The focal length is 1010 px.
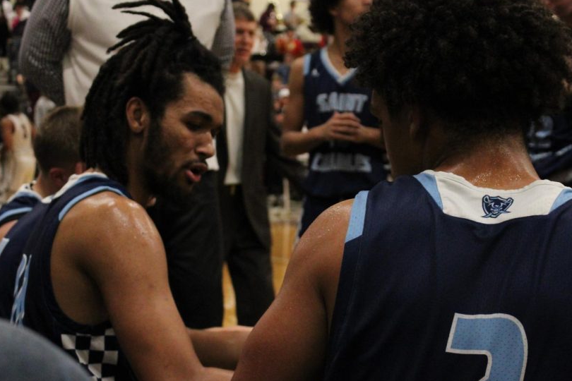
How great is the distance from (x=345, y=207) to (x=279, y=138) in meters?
3.72

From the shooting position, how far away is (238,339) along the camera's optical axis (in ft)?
7.90

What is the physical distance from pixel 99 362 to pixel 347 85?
2.26 meters

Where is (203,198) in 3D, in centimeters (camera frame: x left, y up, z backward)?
(30, -3, -370)

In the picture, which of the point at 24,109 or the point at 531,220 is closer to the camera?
the point at 531,220

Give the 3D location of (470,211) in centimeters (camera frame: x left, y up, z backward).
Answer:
(-25, -3, -136)

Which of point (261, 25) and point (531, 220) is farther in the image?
point (261, 25)

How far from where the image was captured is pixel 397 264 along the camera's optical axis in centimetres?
133

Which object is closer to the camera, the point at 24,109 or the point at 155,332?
the point at 155,332

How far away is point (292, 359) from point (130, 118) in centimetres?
118

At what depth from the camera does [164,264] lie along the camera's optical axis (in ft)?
6.48

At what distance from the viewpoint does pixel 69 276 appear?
200 centimetres

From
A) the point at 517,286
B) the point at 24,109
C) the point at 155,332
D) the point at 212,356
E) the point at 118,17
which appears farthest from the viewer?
the point at 24,109

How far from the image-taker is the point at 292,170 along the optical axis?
5180 mm

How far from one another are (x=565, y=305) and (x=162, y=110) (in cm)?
135

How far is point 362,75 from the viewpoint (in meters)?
1.58

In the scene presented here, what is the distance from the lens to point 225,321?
257 inches

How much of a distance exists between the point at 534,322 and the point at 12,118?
1255 cm

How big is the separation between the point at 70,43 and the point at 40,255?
1.64 m

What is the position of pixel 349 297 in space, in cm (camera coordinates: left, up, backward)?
(-9, -14, -135)

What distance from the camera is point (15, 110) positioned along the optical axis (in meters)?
13.6

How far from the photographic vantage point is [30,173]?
527 inches

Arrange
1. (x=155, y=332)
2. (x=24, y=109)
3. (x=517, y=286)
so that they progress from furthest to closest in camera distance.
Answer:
(x=24, y=109)
(x=155, y=332)
(x=517, y=286)
